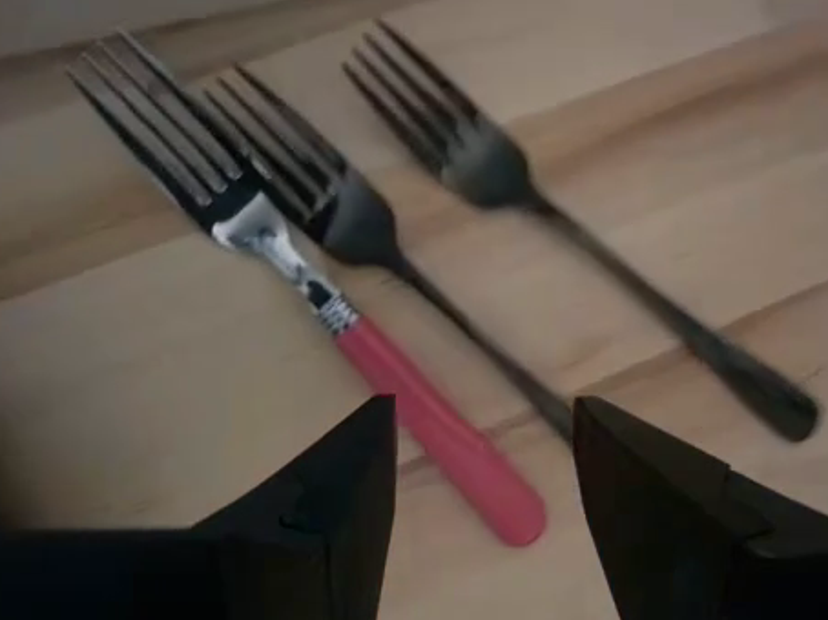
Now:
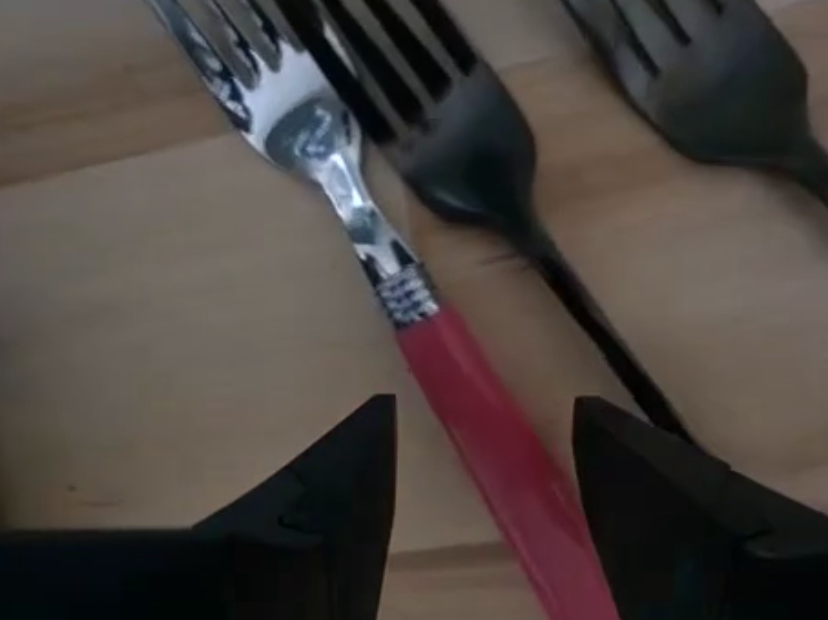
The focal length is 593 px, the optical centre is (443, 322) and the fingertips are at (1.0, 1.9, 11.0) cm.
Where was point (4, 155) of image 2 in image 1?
[11, 274]
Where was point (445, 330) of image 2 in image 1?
[365, 330]
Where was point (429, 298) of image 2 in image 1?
[351, 312]
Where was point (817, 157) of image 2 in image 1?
[542, 199]
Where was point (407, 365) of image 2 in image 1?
[341, 359]
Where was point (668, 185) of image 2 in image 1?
[469, 225]
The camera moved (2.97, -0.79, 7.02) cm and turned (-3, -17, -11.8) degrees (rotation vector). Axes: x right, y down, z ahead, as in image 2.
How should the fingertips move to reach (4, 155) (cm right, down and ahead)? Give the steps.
Same point in image 1: (11, 274)
Lens distortion: small
Without the rotation = (11, 274) rotated by (3, 17, 11.8) degrees = (253, 193)
Disparity in x = 253 - 4 = 249 px
Pixels from centre = 253 - 443 = -190 px
Depth = (focal length · move right - pixels from centre · move ahead) / disparity = (593 · 2.97 - (-190) · 7.02) / 249 = (1761.21 - (-1333.8)) / 249 = 3095.01 / 249 = 12.4 cm
Right of the camera = (x - centre x) · depth / focal length = (4 - 443) · 12.4 / 593 = -9.2 cm
Down from the camera = (y - centre y) · depth / focal length = (155 - 322) · 12.4 / 593 = -3.5 cm
From the fingertips = (right, down, depth) - fingertips = (-9.2, -3.5, 12.4) - (1.0, 1.9, 11.0) = (-10.2, -5.4, 1.4) cm
Is that point where the fingertips would close? no
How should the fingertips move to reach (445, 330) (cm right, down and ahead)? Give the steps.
Same point in image 1: (365, 330)
Lens distortion: small
Without the rotation = (365, 330) rotated by (3, 17, 11.8) degrees = (544, 301)
Disparity in x = 544 - 445 = 99 px
Pixels from centre = 544 - 443 = 101 px
Depth = (focal length · move right - pixels from centre · move ahead) / disparity = (593 · 2.97 - 101 · 7.02) / 99 = (1761.21 - 709.02) / 99 = 1052.19 / 99 = 10.6 cm
Right of the camera = (x - centre x) · depth / focal length = (445 - 443) · 10.6 / 593 = 0.0 cm
Down from the camera = (y - centre y) · depth / focal length = (330 - 322) · 10.6 / 593 = 0.1 cm
From the fingertips = (right, down, depth) - fingertips = (0.0, 0.1, 10.6) - (1.0, 1.9, 11.0) = (-1.0, -1.8, -0.4) cm
Is that point where the fingertips would close? maybe
